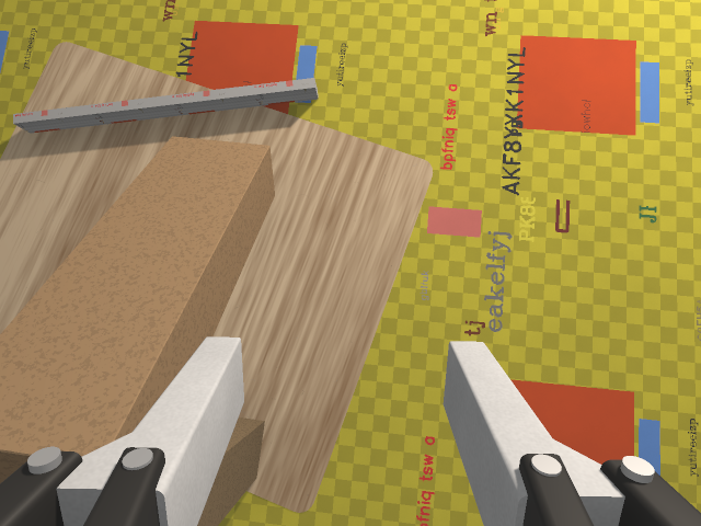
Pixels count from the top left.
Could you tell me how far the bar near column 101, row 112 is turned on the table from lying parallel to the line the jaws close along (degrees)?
6 deg.

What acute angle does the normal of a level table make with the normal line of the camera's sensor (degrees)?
9 deg.

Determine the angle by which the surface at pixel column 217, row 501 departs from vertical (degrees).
0 deg.

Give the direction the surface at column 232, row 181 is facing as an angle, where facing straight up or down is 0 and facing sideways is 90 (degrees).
38 deg.

